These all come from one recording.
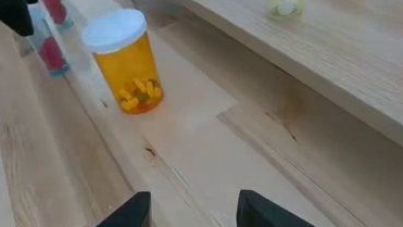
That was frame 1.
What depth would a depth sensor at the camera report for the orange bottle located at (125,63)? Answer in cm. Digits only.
25

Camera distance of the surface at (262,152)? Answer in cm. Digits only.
23

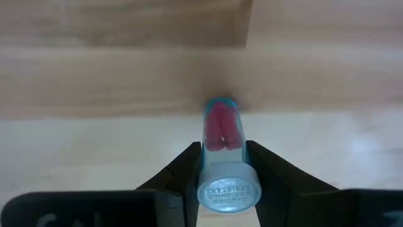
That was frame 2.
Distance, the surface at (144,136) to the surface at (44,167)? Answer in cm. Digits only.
8

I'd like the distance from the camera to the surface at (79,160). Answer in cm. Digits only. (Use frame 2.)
15

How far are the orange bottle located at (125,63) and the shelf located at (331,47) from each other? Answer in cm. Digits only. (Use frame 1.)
13

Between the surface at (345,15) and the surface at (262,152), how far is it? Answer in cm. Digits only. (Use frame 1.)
10

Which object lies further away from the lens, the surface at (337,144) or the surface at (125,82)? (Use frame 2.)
surface at (337,144)

